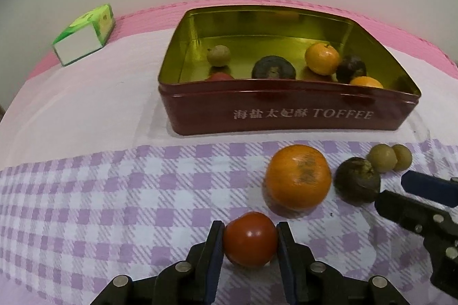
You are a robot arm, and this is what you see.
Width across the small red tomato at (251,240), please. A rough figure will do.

29 mm

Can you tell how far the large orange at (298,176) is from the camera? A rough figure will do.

115 mm

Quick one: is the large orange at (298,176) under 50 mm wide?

yes

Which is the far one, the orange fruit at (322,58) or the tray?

the orange fruit

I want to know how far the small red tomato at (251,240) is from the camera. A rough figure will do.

100 mm

